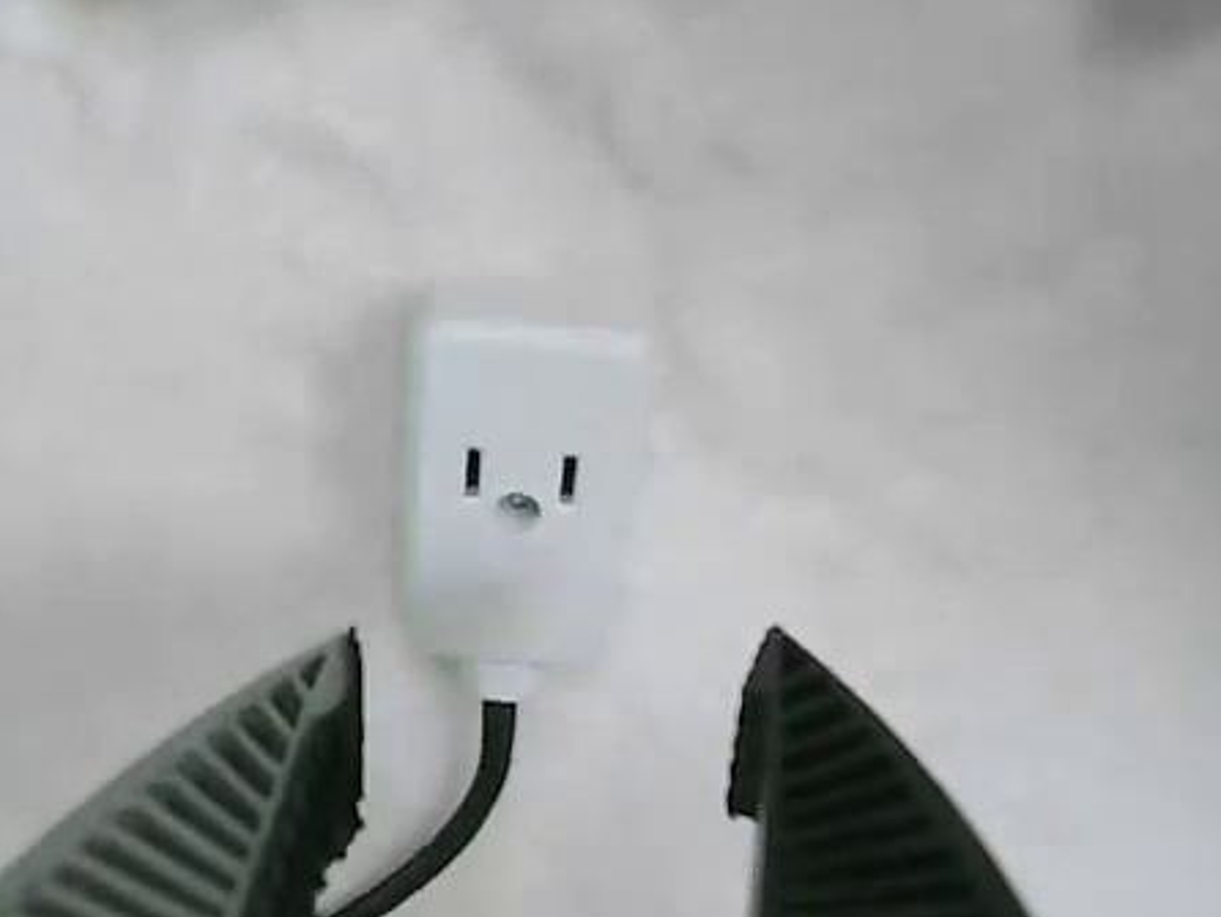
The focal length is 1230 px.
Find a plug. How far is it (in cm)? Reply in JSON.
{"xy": [529, 411], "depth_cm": 15.9}
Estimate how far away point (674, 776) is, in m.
0.190
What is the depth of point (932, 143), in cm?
15.7
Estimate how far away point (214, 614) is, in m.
0.183
